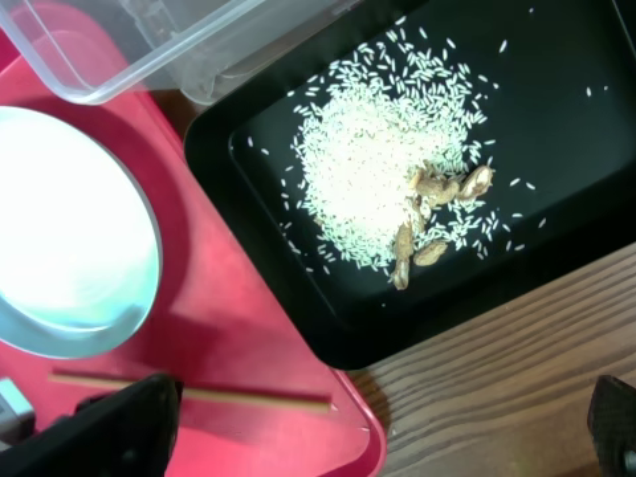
Please give the three-axis offset from the jaws to the black tray at pixel (623, 153). Measure in m. Return JSON. Count right and up and forward as positive. Answer: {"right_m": 0.148, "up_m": 0.009, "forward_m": 0.193}
Along the tool's pointing axis, how far past the tip is the red tray at pixel (217, 337) in m? Return JSON. Answer: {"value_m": 0.198}
I need to know whether the wooden stick is less than 0.52 m from the hand's fingertips. Return JSON. Answer: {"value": true}
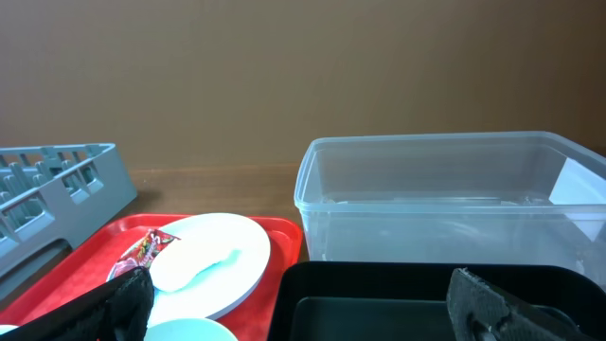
Please give the three-axis offset from the jaws to the plate at pixel (223, 284). Measure in m. Return JSON. Use signs: + is right and up and forward. Answer: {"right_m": -0.086, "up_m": -0.186, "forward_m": 0.185}
